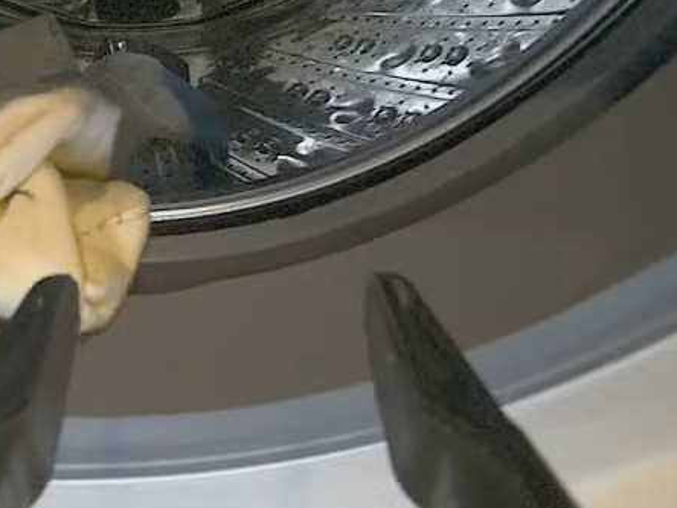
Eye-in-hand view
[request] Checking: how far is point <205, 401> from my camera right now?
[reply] 18.7 centimetres
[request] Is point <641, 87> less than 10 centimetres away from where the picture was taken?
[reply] no
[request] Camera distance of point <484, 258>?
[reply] 17.9 centimetres
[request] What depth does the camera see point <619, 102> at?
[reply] 17.5 centimetres
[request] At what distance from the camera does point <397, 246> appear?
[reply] 19.7 centimetres
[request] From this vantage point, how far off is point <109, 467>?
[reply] 19.7 centimetres
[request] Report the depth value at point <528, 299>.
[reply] 16.7 centimetres
